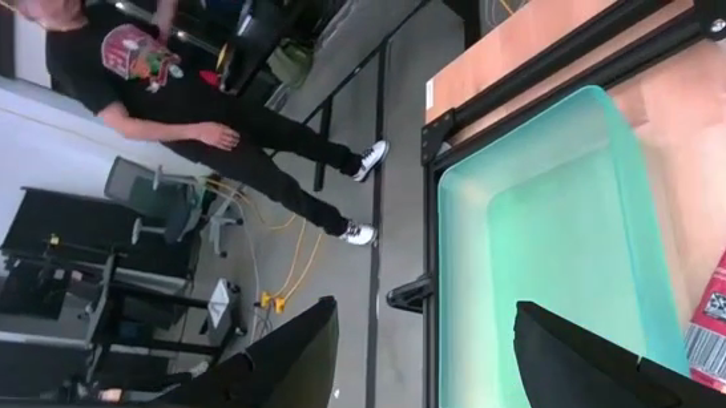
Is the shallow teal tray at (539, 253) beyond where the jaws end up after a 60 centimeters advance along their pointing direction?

No

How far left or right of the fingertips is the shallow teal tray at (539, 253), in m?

Right 0.138 meters

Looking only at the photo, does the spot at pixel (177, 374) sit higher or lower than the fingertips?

Lower

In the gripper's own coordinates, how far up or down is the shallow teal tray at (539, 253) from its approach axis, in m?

Down 0.095 meters

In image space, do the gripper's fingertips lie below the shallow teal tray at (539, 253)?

Yes

